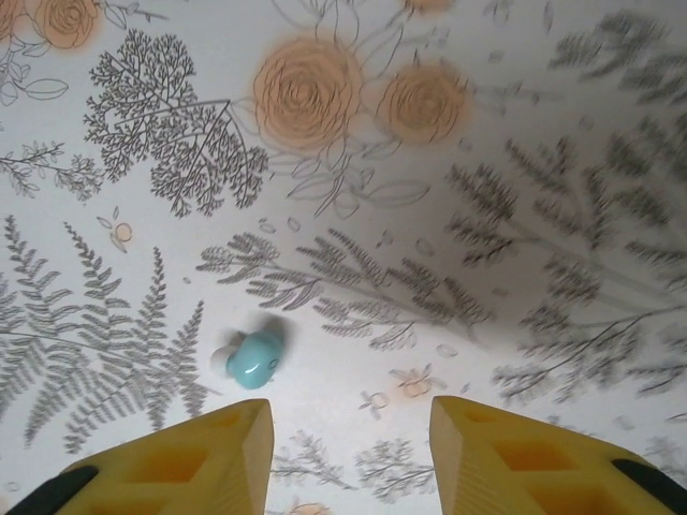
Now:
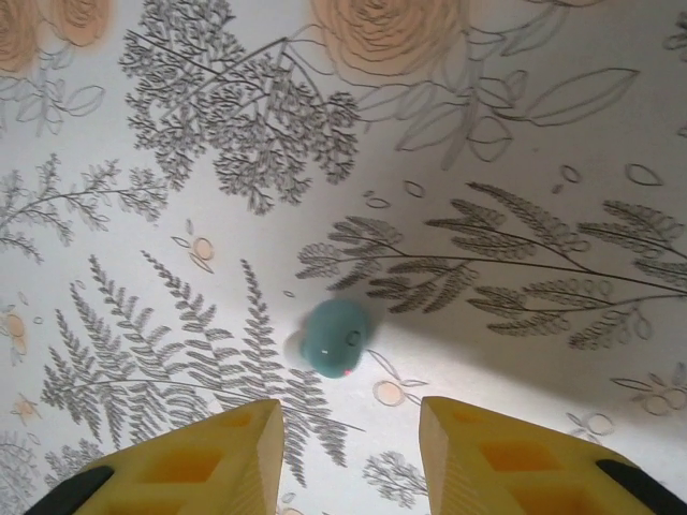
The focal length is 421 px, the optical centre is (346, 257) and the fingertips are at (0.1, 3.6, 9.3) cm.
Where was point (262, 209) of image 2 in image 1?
[181, 213]
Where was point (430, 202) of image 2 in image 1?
[302, 235]
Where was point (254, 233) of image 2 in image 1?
[170, 229]
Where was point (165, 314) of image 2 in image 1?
[71, 279]
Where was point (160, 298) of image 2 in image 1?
[70, 265]
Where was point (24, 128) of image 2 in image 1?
out of view
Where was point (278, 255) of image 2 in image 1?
[185, 250]
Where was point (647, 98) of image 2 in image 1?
[432, 204]
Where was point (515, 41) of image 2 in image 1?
[371, 151]
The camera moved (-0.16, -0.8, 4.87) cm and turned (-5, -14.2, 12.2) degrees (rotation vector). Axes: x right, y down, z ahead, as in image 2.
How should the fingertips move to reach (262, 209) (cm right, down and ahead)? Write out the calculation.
Match in image 1: (181, 213)
Lens distortion: small
With the camera's turn undone = (181, 213) rotated by (5, 14.2, -12.2) degrees = (282, 203)
Parallax in x = 282 - 262 = 20 px
Pixels from centre = 282 - 346 = -64 px
Depth = (focal length · move right - pixels from centre · move ahead) / parallax = (421 · (-0.16) - (-64) · 4.87) / 20 = (-67.36 - (-311.68)) / 20 = 244.32 / 20 = 12.2 cm
Right of the camera = (x - centre x) · depth / focal length = (262 - 346) · 12.2 / 421 = -2.4 cm
Down from the camera = (y - centre y) · depth / focal length = (209 - 257) · 12.2 / 421 = -1.4 cm
Offset = (right, down, depth) - fingertips = (-2.4, -1.4, 12.2) - (0.1, 3.6, 9.3) = (-2.5, -5.0, 2.9) cm
Would the fingertips close on that exact spot? no
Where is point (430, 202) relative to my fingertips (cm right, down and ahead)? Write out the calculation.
Match in image 1: (302, 235)
Lens distortion: small
With the camera's turn undone = (302, 235) rotated by (5, 14.2, -12.2) degrees = (399, 197)
Parallax in x = 399 - 430 = -31 px
Pixels from centre = 399 - 346 = 53 px
Depth = (focal length · move right - pixels from centre · move ahead) / parallax = (421 · (-0.16) - 53 · 4.87) / (-31) = (-67.36 - 258.11) / (-31) = -325.47 / (-31) = 10.5 cm
Right of the camera = (x - centre x) · depth / focal length = (430 - 346) · 10.5 / 421 = 2.1 cm
Down from the camera = (y - centre y) · depth / focal length = (202 - 257) · 10.5 / 421 = -1.4 cm
Offset = (right, down, depth) - fingertips = (2.1, -1.4, 10.5) - (0.1, 3.6, 9.3) = (2.0, -5.0, 1.2) cm
Would the fingertips close on that exact spot? no
